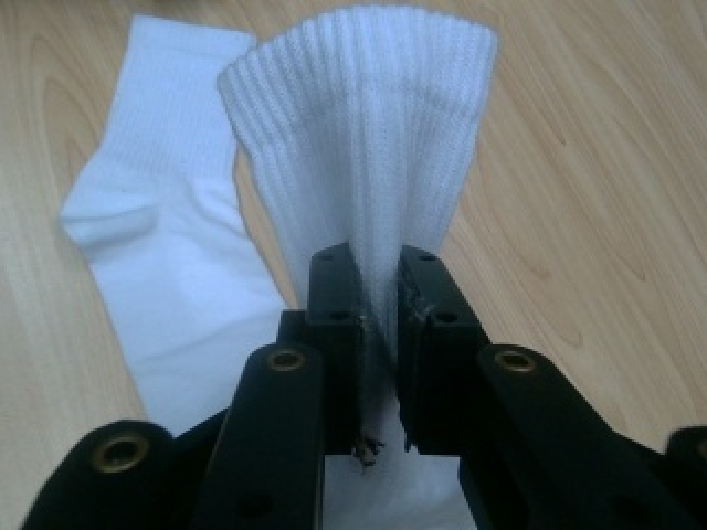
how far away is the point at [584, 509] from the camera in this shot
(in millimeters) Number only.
48
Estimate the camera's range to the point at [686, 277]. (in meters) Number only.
0.316
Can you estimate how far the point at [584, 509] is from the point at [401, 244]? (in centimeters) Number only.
7.0
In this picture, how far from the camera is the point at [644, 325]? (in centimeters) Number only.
29.9
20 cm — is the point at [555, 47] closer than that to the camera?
no
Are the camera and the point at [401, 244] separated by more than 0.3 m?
no
